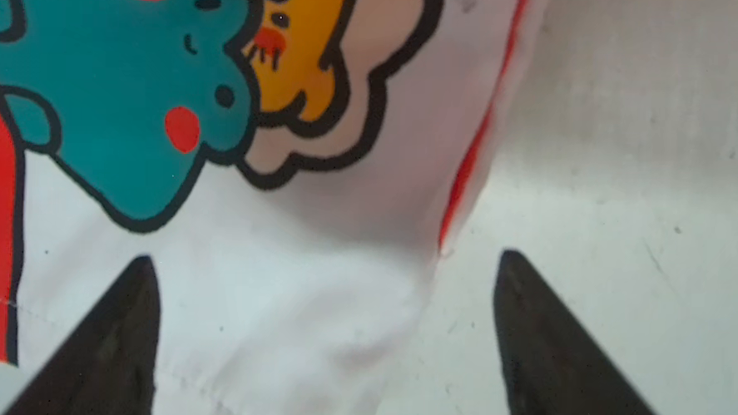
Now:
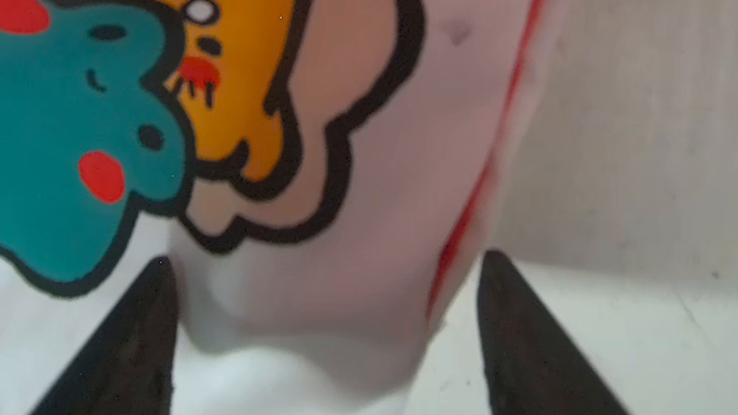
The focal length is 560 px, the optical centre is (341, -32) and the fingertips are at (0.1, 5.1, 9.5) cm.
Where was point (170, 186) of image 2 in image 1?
[234, 138]
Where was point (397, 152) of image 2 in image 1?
[421, 93]
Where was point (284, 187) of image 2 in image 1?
[333, 125]
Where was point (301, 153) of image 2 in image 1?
[349, 96]
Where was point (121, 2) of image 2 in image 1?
out of view
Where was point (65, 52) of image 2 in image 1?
[173, 18]
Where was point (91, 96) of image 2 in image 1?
[185, 57]
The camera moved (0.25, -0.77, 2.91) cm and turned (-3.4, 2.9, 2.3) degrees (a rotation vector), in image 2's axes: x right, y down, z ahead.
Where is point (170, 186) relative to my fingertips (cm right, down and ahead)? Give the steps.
Match in image 1: (234, 138)
Lens distortion: small
Without the rotation = (234, 138) rotated by (3.4, -2.9, -2.3) degrees = (213, 109)
Parallax in y = 109 - 186 = -77 px
Pixels from centre = 109 - (-32) = 141 px
Depth = (focal length × move down - pixels from centre × move ahead) / parallax = (560 × (-0.77) - 141 × 2.91) / (-77) = (-431.2 - 410.31) / (-77) = -841.51 / (-77) = 10.9 cm
Right of the camera ≈ -3.3 cm
Down from the camera ≈ 4.0 cm
From the fingertips = (right, down, depth) - fingertips = (-3.3, 4.0, 10.9) - (0.1, 5.1, 9.5) = (-3.4, -1.1, 1.4) cm
Would the fingertips close on that exact spot? no
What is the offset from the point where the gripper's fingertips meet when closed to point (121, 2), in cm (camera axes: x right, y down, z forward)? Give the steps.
Match in image 1: out of view, so can't triangulate
Depth ≈ 8.7 cm
Right of the camera = (x - centre x) × depth / focal length = (121 - 341) × 8.7 / 560 = -3.4 cm
Down from the camera = (y - centre y) × depth / focal length = (2 - (-32)) × 8.7 / 560 = 0.5 cm
From the fingertips = (right, down, depth) - fingertips = (-3.4, 0.5, 8.7) - (0.1, 5.1, 9.5) = (-3.5, -4.6, -0.8) cm
Would the fingertips close on that exact spot? no
